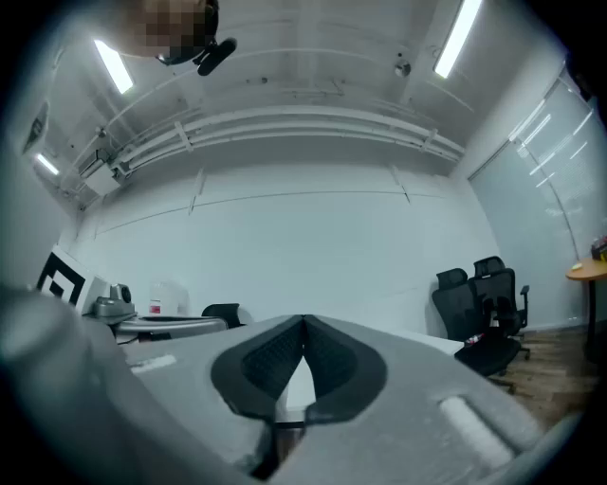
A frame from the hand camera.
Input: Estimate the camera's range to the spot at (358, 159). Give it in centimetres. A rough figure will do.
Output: 168 cm.
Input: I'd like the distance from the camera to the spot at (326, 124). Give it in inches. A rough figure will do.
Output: 48 in.
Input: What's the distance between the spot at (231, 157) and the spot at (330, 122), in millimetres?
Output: 1262 mm.
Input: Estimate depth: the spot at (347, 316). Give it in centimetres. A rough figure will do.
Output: 101 cm.
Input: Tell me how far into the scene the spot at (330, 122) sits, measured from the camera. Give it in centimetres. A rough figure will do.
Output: 120 cm.
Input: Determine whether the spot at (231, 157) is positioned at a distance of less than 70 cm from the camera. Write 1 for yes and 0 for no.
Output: 0
